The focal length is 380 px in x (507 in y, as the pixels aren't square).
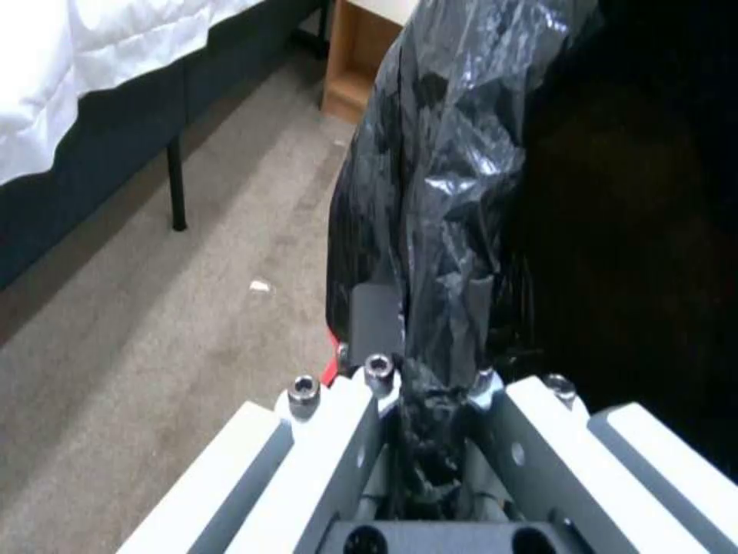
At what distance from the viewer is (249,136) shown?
1.04 m

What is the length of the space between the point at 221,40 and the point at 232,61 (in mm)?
78

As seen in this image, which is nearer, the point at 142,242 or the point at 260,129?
the point at 142,242

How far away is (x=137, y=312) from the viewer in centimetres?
64.5

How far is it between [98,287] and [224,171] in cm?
36.0

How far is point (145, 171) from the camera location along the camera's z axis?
2.772ft

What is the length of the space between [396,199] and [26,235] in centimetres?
47.8

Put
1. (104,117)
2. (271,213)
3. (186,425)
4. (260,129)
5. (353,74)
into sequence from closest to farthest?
(104,117)
(186,425)
(271,213)
(260,129)
(353,74)

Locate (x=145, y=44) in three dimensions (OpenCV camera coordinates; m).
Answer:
(-0.258, -0.202, 0.436)

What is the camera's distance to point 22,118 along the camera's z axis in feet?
0.98

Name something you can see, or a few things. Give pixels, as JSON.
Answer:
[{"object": "crinkled black liner", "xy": [430, 254]}]

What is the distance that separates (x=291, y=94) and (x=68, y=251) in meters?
0.77

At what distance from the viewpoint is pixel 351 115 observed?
48.42 inches

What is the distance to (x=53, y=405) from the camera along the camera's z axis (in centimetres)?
52.7

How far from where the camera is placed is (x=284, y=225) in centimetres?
87.3

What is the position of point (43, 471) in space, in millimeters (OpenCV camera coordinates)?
(-419, 192, 482)

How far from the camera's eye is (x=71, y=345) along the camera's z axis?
580 mm

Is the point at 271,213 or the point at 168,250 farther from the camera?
the point at 271,213
